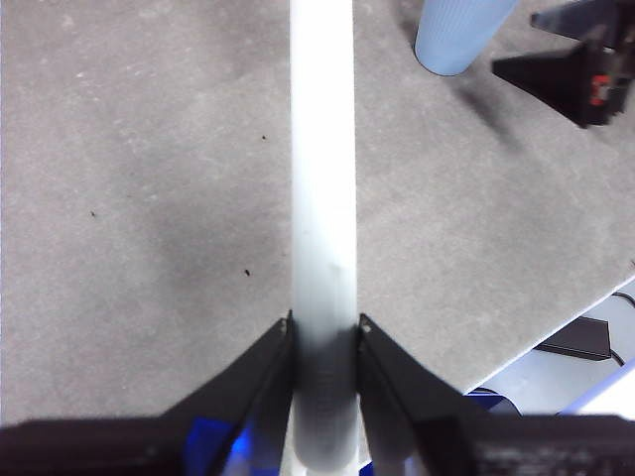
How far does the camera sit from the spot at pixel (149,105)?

0.381 metres.

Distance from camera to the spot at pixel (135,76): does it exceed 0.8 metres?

No.

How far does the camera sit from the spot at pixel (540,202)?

0.389 metres.

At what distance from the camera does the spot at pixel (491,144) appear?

0.407 metres.

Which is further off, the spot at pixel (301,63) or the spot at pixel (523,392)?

The spot at pixel (523,392).

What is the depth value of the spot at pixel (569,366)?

1.243 metres.

